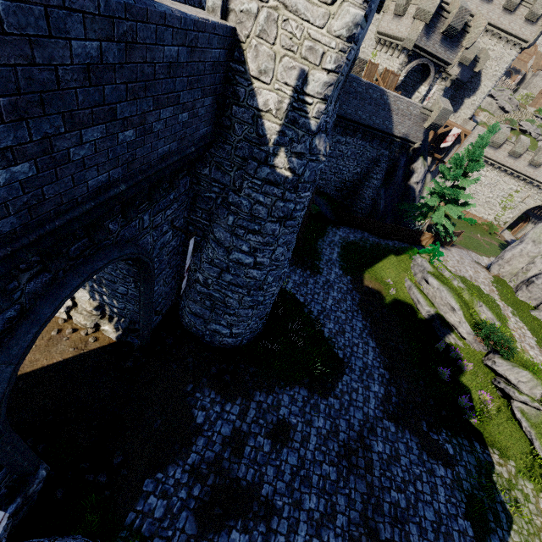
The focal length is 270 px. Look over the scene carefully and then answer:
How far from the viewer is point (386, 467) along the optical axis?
36.5 feet

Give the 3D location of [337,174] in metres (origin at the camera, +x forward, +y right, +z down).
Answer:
(25.45, 6.24, -9.11)

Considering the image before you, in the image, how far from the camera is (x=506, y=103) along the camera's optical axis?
61625 millimetres

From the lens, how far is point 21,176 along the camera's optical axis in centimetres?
310

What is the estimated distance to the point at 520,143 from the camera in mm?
34938

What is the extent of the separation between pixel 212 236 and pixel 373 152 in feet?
68.5

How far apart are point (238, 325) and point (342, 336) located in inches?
263

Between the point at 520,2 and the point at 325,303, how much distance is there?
45.5 metres

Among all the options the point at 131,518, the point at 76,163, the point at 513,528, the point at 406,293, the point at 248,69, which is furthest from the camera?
the point at 406,293

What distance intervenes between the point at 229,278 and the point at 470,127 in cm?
4632

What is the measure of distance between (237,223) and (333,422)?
375 inches

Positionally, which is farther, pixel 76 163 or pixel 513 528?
pixel 513 528

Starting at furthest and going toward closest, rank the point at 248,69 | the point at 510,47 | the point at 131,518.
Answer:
the point at 510,47, the point at 131,518, the point at 248,69

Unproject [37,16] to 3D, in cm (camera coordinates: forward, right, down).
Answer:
(259, -223, -244)

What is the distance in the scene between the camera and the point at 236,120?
7.77 metres

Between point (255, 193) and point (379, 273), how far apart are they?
51.8ft

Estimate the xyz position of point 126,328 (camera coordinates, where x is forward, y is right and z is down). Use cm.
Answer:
(1096, -584, 231)

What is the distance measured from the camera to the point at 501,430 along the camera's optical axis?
1402 centimetres

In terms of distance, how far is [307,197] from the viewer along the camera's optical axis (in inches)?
359

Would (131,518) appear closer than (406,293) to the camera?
Yes

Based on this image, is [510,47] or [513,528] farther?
[510,47]

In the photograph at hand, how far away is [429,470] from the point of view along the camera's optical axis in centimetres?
1153

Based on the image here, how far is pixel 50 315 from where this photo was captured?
4.95m
